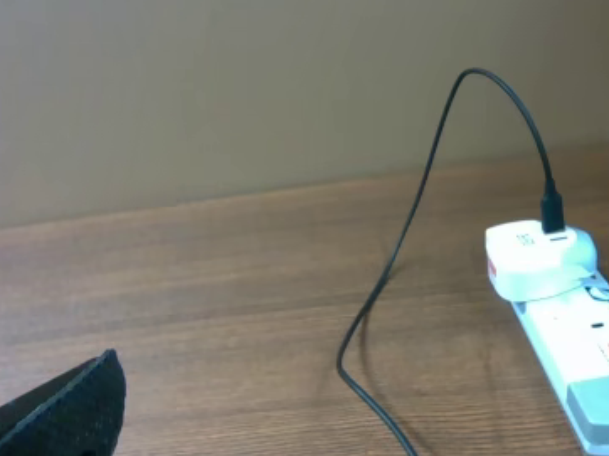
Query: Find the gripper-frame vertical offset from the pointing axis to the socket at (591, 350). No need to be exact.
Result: Down by 6 in.
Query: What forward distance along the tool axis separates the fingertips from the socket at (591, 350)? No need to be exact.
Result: 7 in.
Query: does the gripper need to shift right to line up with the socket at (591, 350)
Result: Yes.
